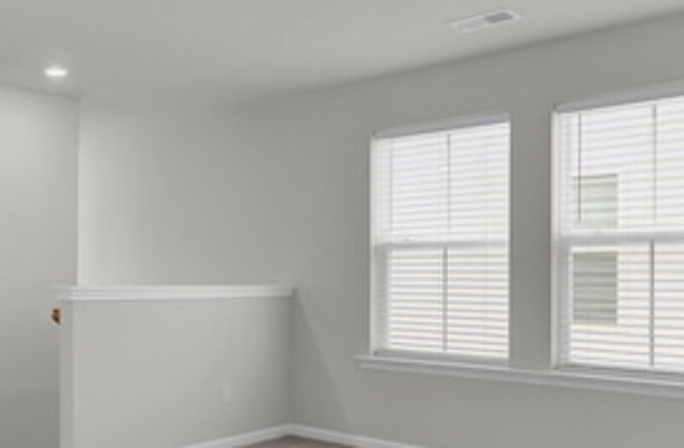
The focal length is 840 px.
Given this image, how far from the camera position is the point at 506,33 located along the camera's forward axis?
4732 mm

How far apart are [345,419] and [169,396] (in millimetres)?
1272

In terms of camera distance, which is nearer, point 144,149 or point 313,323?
point 313,323

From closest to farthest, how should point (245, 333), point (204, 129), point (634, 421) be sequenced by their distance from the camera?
1. point (634, 421)
2. point (245, 333)
3. point (204, 129)

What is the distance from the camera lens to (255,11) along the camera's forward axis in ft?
13.7

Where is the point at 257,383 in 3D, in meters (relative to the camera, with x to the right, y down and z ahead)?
(-0.57, 1.06, 5.53)

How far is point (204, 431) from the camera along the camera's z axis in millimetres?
5080

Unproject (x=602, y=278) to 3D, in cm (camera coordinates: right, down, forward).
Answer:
(131, 29, 474)

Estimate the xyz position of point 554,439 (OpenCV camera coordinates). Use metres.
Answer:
(1.10, 1.16, 4.77)

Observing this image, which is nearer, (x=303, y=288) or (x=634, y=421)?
(x=634, y=421)

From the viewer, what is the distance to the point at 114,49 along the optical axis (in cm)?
476

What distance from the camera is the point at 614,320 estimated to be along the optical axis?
469cm

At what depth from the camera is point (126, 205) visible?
269 inches

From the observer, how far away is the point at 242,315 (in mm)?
5418

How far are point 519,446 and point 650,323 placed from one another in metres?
0.95

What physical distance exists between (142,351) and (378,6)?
222 cm

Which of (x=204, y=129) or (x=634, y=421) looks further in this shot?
(x=204, y=129)

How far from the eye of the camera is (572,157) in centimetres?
486

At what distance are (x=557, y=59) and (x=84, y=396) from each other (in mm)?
3096

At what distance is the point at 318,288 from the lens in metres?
5.72

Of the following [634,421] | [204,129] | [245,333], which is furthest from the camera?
[204,129]

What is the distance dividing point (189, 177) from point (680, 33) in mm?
3424

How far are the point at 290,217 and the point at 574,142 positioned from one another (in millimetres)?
1910
